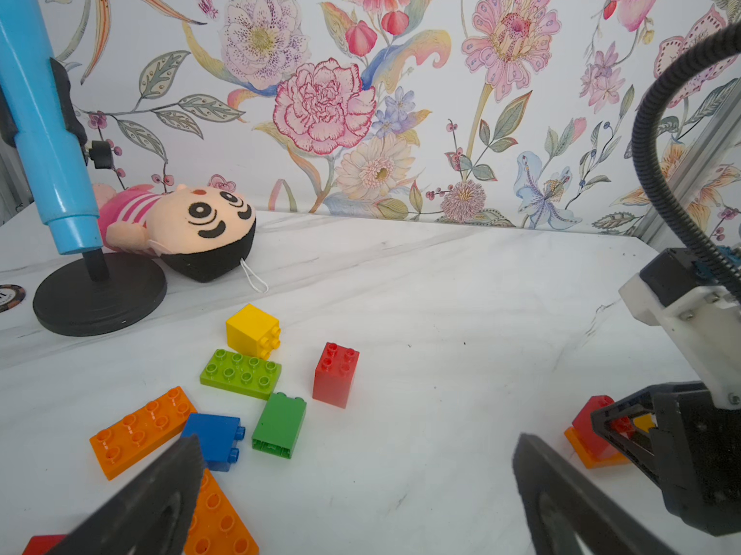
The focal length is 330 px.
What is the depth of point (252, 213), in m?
0.388
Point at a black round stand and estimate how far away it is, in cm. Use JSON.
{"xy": [103, 292], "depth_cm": 32.5}
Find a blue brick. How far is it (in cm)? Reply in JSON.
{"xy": [220, 430], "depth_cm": 24.2}
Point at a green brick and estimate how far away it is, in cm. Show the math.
Pixel: (236, 372)
Endpoints: (207, 365), (276, 382)
Span in the image = √((276 − 207)² + (382 − 365)²) = 71 px
Physical span ≈ 6.3 cm
Depth = focal length × physical span / span in the image = 330 × 6.3 / 71 = 29.3 cm
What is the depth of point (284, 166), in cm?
53.8
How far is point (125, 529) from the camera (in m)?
0.066
